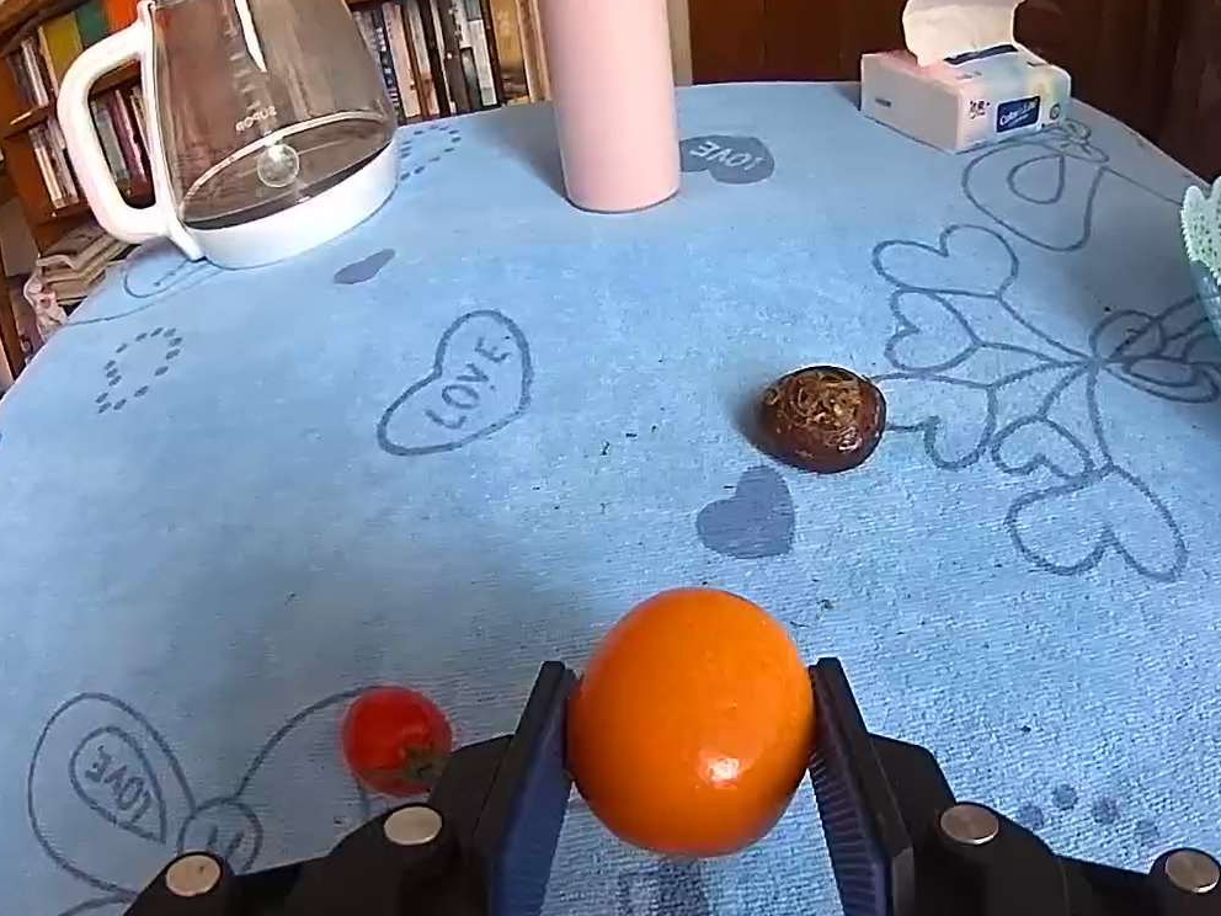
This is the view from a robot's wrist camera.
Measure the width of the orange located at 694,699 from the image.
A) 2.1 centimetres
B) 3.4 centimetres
B
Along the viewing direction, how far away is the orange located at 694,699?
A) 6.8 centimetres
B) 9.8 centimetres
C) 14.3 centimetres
B
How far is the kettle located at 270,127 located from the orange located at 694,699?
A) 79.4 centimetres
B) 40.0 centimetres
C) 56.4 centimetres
B
